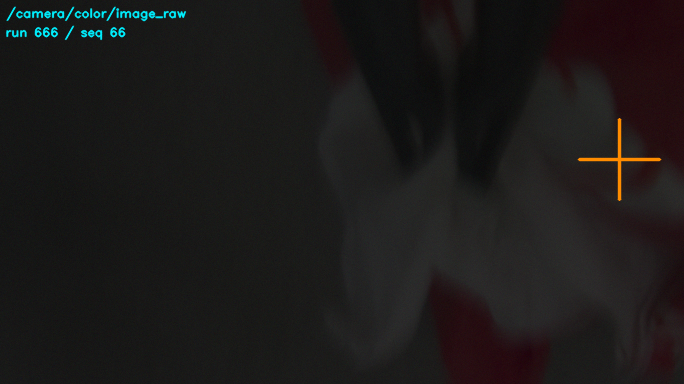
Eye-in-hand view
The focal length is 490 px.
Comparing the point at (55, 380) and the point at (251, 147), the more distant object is the point at (55, 380).
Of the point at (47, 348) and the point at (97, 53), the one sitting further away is the point at (47, 348).
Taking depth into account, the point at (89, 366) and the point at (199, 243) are 110mm apart.
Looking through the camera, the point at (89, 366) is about 294mm away.
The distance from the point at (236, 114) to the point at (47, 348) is 180mm.
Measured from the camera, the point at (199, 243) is 254mm away.
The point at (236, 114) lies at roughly 227mm from the camera.
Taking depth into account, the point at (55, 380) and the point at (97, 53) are 191mm apart.
